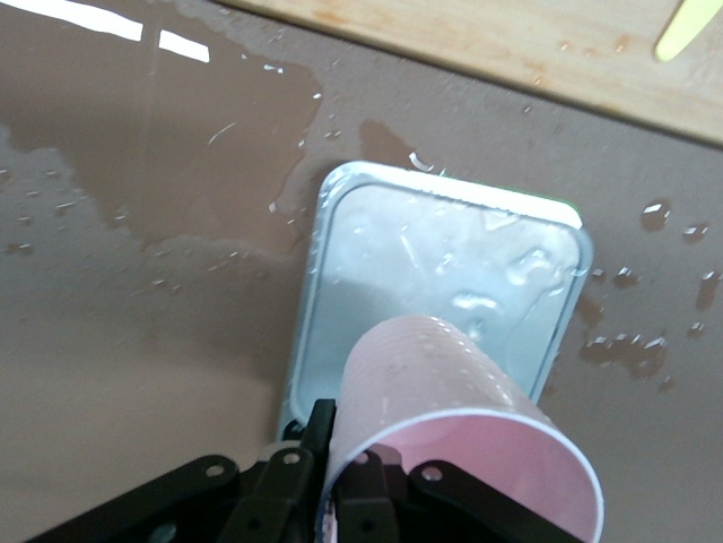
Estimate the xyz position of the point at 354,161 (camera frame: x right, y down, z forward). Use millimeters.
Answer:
(-6, -64, 245)

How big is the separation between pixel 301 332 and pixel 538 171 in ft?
0.54

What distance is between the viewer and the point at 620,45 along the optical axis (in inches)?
8.68

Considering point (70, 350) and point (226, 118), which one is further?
point (70, 350)

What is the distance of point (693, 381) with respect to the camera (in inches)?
11.90

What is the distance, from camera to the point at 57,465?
293mm

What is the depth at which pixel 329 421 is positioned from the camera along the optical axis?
146 mm

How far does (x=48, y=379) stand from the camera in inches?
10.80

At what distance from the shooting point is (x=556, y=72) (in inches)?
8.79

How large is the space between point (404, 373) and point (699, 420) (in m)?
0.30

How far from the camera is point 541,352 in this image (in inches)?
9.55

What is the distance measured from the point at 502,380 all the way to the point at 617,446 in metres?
0.24

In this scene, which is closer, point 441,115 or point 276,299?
point 441,115

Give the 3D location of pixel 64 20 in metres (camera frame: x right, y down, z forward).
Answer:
(-0.149, -0.127, 0.217)

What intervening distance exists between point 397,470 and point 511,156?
7.54 inches

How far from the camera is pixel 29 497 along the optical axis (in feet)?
0.98
